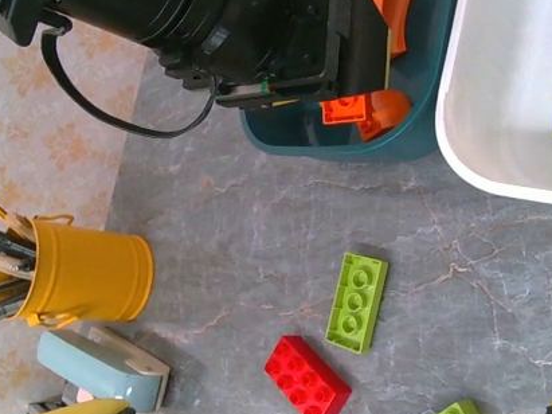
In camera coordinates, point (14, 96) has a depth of 24.7 in.
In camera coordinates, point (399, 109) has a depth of 13.9 in.
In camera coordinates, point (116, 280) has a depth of 20.6 in.
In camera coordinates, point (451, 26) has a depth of 11.3 in.
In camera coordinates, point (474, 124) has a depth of 11.6 in.
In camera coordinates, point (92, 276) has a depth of 19.9 in.
